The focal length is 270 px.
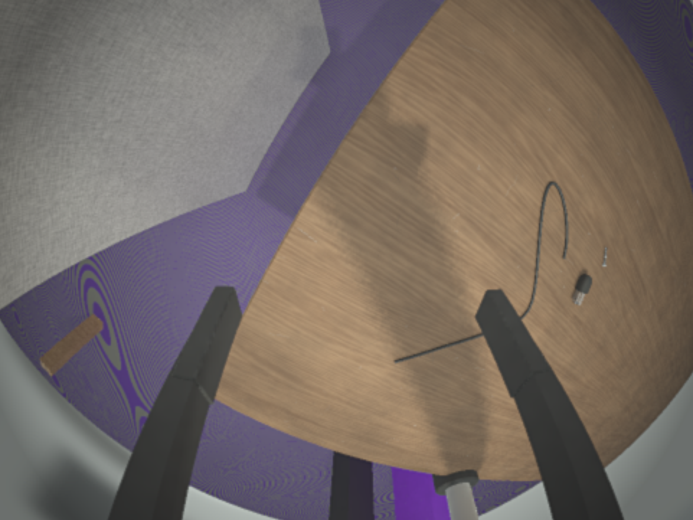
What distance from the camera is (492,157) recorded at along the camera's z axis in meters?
0.196

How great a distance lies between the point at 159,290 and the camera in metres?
1.314

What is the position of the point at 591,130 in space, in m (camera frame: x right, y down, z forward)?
(0.248, -0.130, 0.176)

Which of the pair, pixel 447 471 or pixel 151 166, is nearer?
pixel 447 471

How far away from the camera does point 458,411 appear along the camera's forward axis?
0.303 m

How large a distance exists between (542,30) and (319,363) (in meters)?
0.410

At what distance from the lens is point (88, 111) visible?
0.197m

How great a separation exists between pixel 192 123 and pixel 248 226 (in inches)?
29.24

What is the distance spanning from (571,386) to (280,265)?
464mm

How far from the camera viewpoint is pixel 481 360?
27.1 cm

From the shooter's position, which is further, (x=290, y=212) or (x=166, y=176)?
(x=290, y=212)

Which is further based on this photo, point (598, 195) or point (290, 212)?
point (290, 212)

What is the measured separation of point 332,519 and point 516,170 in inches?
72.95

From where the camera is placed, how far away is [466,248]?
8.85 inches

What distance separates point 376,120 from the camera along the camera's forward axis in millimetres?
190

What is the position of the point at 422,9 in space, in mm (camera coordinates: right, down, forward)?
(335, -1086, 802)

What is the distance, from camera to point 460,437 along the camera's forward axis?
328 millimetres
